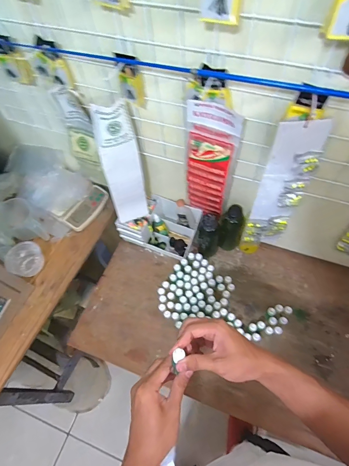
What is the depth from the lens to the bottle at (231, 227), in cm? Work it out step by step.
Opposite edges: (233, 204), (230, 250)
Real size across the view: about 13.7 cm
Apparent size = sqrt((233 - 230)^2 + (250 - 204)^2) = 46 px
Focal length: about 300 px
Distance = focal length * real size / apparent size = 300 * 13.7 / 46 = 89.3 cm
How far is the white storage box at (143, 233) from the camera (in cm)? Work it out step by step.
Opposite edges: (116, 220), (191, 244)
Real size across the view: about 25.4 cm
Apparent size = sqrt((191 - 116)^2 + (244 - 220)^2) = 79 px
Distance = focal length * real size / apparent size = 300 * 25.4 / 79 = 96.5 cm
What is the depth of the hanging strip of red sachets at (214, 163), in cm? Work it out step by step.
Opposite edges: (214, 102), (214, 213)
Real size across the view: about 26.9 cm
Apparent size = 213 - 102 = 111 px
Distance = focal length * real size / apparent size = 300 * 26.9 / 111 = 72.7 cm
